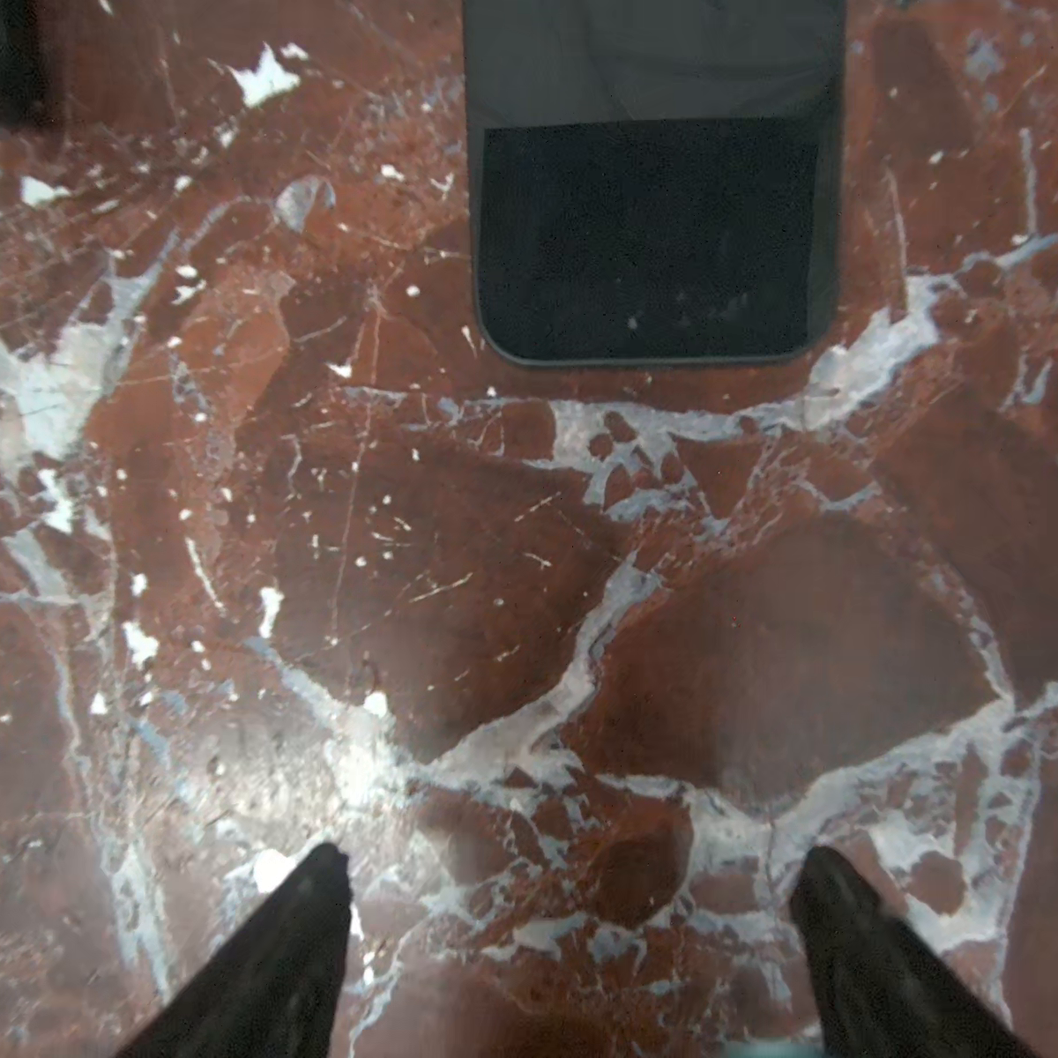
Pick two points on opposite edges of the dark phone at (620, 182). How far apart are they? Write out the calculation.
True size ≈ 7.1 cm
Endpoints: (472, 182), (839, 182)
Size in pixels = 839 − 472 = 367 px
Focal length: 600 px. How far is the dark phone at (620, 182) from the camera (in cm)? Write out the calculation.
Distance from the camera = focal length × true size ÷ size in pixels = 600 × 7.1 ÷ 367 = 11.6 cm
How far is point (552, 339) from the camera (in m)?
0.118
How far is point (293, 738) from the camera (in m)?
0.128
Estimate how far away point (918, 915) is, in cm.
13.4
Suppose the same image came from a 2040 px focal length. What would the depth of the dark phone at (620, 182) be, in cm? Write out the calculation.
Distance from the camera = focal length × true size ÷ size in pixels = 2040 × 7.1 ÷ 367 = 39.5 cm
